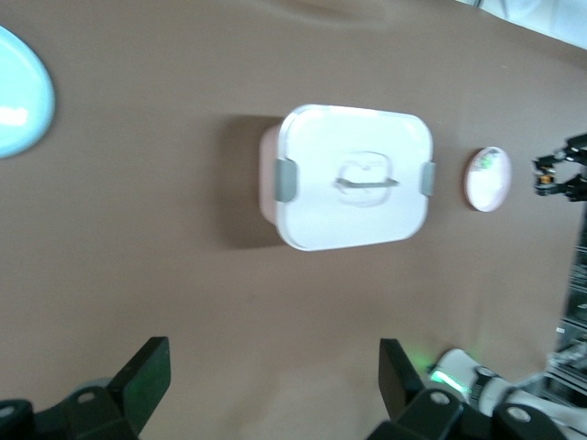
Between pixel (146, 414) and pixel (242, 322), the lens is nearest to pixel (146, 414).
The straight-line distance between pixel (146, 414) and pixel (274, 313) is 65.6 cm.
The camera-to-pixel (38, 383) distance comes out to 57.7 cm.
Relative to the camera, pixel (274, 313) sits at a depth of 77.1 cm.
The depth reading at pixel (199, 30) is 60.2 cm.
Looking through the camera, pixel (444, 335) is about 107.6 cm away.
